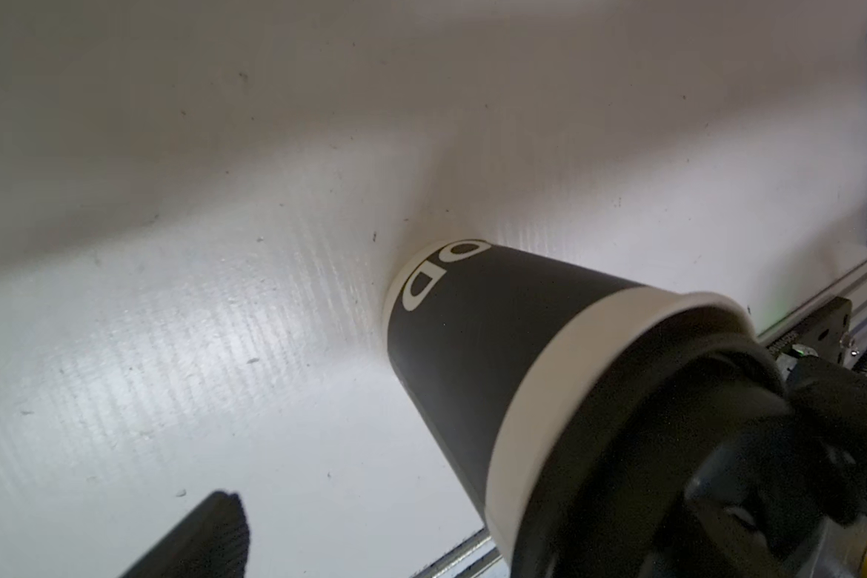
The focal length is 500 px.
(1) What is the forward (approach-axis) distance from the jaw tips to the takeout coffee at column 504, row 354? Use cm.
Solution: 4.2cm.
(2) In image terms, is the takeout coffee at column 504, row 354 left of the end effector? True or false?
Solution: False.
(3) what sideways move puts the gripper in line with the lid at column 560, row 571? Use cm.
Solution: Right by 2.1cm.
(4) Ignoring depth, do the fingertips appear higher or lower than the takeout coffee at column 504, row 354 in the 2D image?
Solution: Lower.
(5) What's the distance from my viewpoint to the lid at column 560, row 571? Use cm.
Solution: 10.0cm.
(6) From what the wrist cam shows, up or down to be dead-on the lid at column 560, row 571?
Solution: Down.
